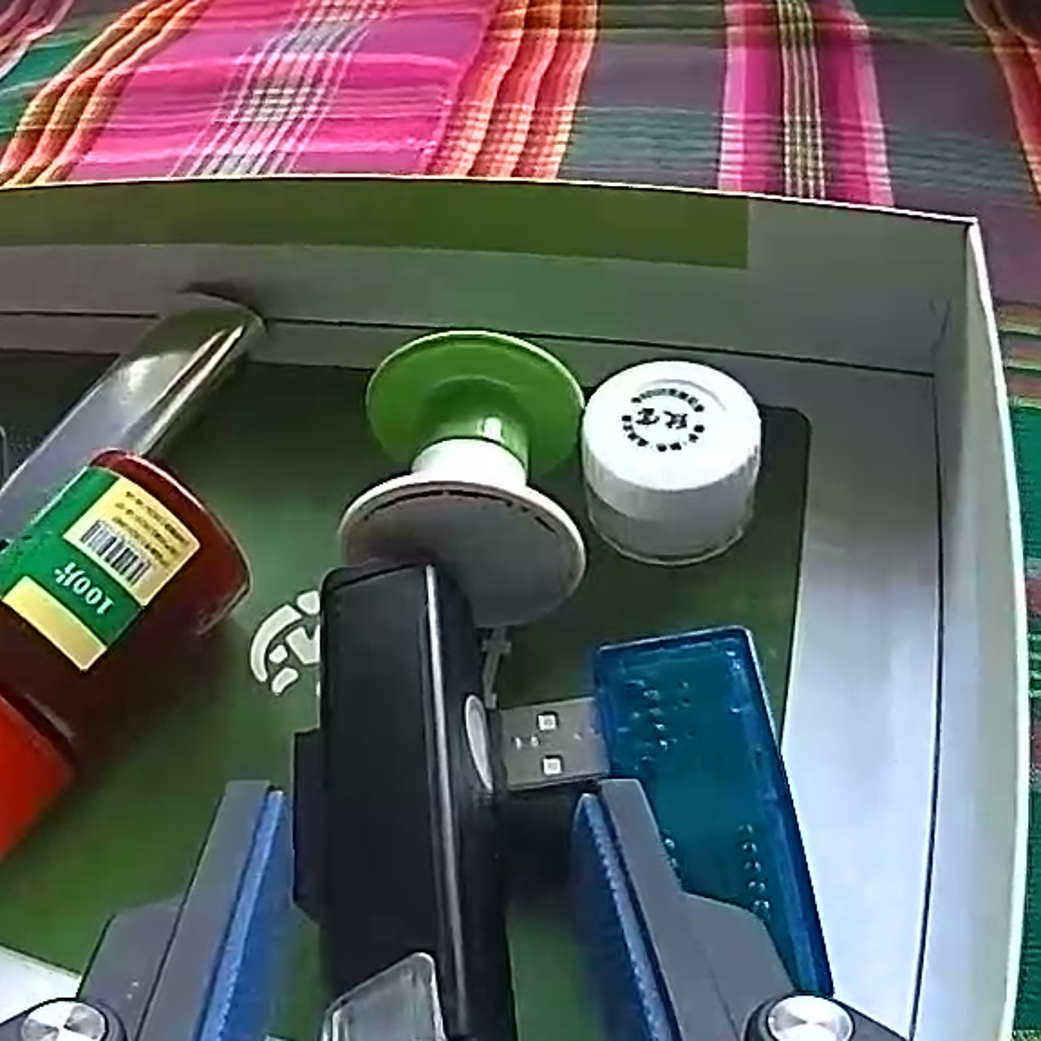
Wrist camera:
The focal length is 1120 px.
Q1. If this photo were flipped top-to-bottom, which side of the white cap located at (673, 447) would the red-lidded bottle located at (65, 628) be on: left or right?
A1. left

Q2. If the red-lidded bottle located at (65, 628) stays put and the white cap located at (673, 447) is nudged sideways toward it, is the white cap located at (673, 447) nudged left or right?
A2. left

